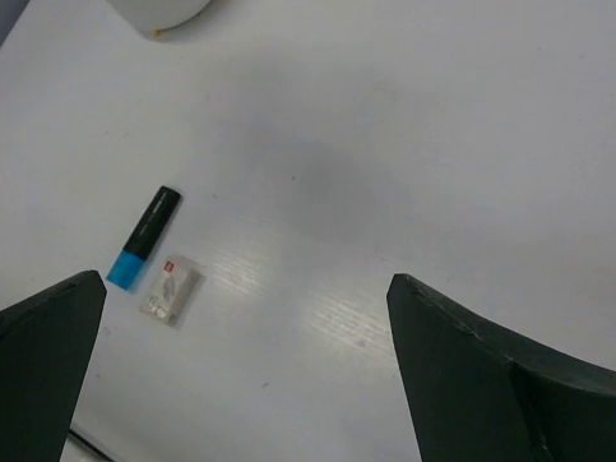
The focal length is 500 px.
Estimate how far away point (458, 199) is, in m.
0.391
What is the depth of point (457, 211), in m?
0.388
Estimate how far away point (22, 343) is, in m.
0.102
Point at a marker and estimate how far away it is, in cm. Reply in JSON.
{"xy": [139, 246], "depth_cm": 46.8}
